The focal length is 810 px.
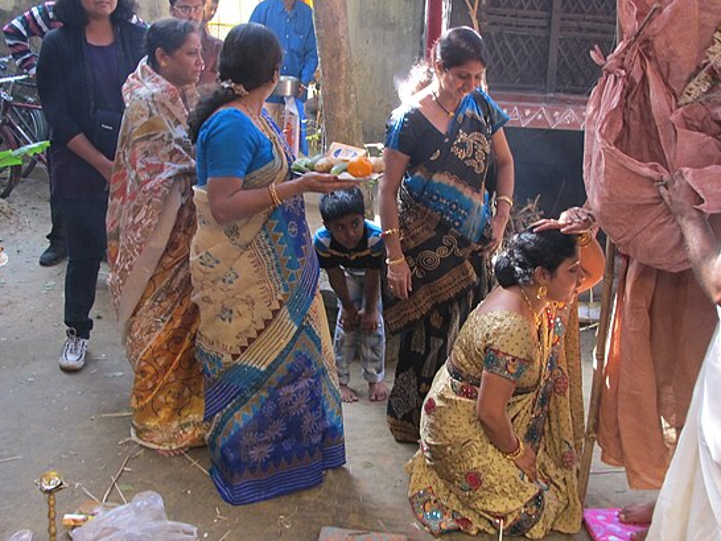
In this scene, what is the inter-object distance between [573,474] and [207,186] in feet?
5.98

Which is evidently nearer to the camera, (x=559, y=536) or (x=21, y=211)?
(x=559, y=536)

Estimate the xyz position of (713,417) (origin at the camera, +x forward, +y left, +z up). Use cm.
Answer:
(231, -100, -42)

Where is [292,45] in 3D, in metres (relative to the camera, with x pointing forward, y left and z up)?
(7.89, 0.66, 2.20)

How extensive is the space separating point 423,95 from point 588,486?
1.86 meters

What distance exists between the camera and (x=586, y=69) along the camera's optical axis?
6224 mm

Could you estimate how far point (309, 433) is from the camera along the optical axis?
3413 millimetres

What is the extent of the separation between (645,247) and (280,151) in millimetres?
1393

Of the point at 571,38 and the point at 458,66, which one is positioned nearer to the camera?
the point at 458,66

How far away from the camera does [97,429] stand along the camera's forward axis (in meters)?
3.94

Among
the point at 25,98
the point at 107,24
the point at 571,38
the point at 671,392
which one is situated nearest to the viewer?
the point at 671,392

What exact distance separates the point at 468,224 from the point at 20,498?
7.20 feet

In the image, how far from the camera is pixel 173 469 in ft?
11.9

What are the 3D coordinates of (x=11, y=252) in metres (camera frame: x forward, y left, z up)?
(6.74, 2.87, 0.15)

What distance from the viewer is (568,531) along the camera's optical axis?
3.18m

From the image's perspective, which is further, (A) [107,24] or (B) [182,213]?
(A) [107,24]

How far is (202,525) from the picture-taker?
3221mm

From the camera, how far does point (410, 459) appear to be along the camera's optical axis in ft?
12.2

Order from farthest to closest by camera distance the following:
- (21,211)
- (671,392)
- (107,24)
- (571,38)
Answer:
(21,211) → (571,38) → (107,24) → (671,392)

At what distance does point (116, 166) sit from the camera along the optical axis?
12.2ft

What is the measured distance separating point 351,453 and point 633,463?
1319 mm

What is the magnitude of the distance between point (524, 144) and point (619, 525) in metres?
3.95

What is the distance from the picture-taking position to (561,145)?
6.64 metres
